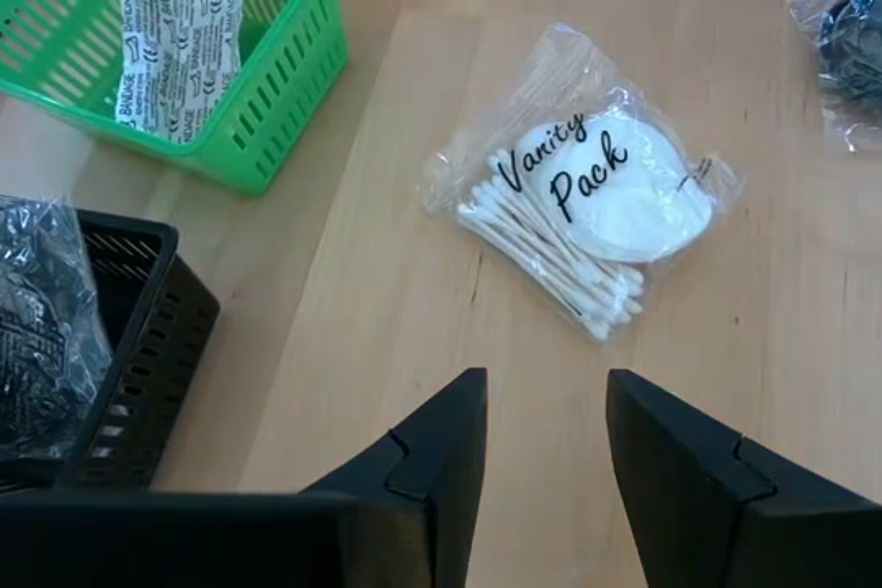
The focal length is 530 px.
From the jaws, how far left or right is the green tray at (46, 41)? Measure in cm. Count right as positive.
-23.0

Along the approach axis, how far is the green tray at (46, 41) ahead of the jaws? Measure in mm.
185

